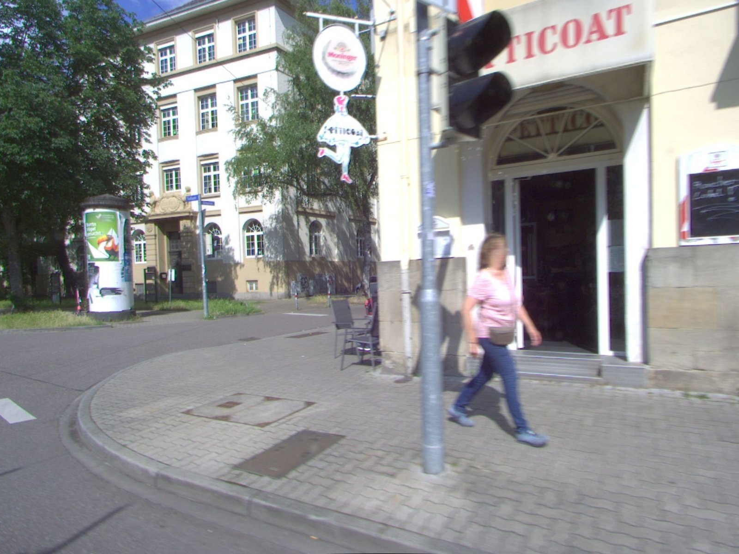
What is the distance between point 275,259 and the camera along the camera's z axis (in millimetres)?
28106

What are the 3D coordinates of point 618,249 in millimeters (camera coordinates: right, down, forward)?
(3064, -323, 5500)

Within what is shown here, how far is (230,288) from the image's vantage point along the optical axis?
96.9 ft

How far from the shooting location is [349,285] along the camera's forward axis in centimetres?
3344

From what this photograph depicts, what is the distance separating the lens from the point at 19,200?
18118 mm

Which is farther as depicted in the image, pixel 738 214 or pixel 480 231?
pixel 480 231

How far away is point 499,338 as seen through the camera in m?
3.69

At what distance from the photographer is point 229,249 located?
97.0 ft

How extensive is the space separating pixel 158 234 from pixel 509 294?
1269 inches

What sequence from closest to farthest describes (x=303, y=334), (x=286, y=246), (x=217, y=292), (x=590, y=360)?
(x=590, y=360)
(x=303, y=334)
(x=286, y=246)
(x=217, y=292)

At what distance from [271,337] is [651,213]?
969cm

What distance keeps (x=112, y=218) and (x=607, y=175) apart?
16179 mm

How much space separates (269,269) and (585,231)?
18.9 m

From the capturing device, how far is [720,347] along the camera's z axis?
447 centimetres

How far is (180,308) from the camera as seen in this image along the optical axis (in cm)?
2134

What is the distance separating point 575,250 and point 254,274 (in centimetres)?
1970

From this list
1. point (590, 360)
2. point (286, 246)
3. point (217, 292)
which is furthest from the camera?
point (217, 292)

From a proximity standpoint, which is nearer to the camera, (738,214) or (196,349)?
(738,214)

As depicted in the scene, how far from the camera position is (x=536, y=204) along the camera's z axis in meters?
15.5

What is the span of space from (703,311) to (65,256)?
44.3 metres

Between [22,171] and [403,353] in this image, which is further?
[22,171]

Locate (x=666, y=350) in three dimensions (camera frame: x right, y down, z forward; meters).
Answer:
(3.15, 0.75, 4.71)

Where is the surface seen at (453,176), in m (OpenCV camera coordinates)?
(1.10, -1.25, 5.90)
